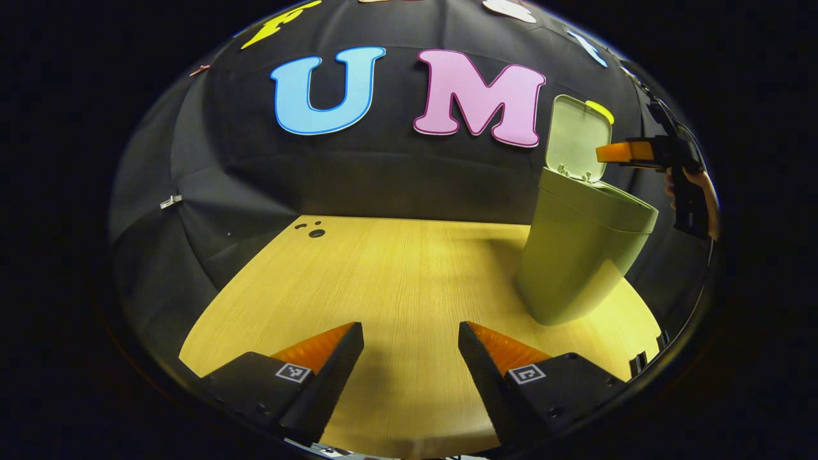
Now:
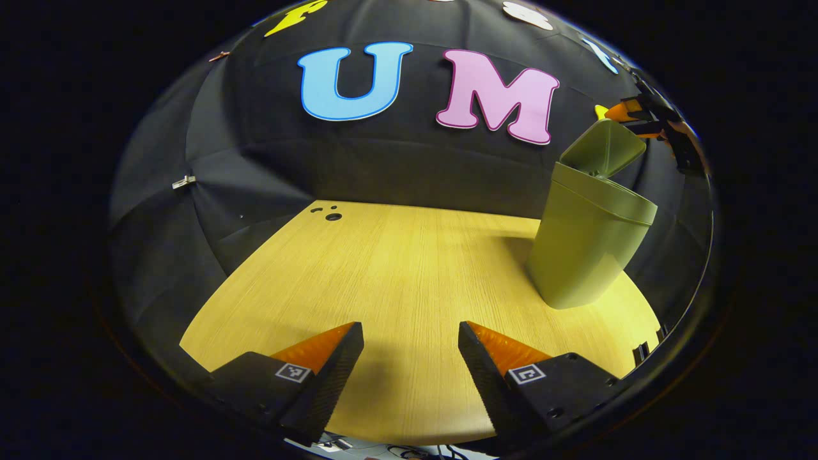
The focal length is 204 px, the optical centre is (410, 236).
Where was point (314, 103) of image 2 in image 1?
[287, 117]
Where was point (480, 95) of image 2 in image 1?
[459, 98]
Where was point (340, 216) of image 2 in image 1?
[323, 232]
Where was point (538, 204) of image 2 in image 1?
[527, 212]
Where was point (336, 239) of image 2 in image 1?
[321, 253]
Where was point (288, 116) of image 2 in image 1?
[265, 131]
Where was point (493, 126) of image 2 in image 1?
[476, 131]
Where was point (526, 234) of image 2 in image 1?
[515, 243]
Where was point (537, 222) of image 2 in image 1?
[526, 231]
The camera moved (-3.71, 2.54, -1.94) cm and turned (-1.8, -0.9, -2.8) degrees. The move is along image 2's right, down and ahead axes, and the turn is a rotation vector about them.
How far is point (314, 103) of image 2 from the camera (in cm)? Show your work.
In image 1: (287, 117)
Lens distortion: too large to triangulate
Depth by eye ≈ 41.5 cm
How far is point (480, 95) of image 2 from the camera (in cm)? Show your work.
In image 1: (459, 98)
Lens distortion: too large to triangulate
Depth by eye ≈ 40.6 cm
